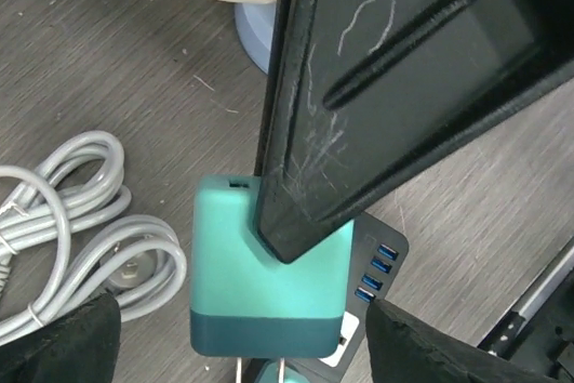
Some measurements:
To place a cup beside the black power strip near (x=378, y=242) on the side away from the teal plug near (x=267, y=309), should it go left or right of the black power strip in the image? Right
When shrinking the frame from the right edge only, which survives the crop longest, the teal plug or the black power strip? The teal plug
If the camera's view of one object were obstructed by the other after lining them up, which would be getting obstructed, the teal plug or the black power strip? The black power strip
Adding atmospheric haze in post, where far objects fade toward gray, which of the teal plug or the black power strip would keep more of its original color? The teal plug
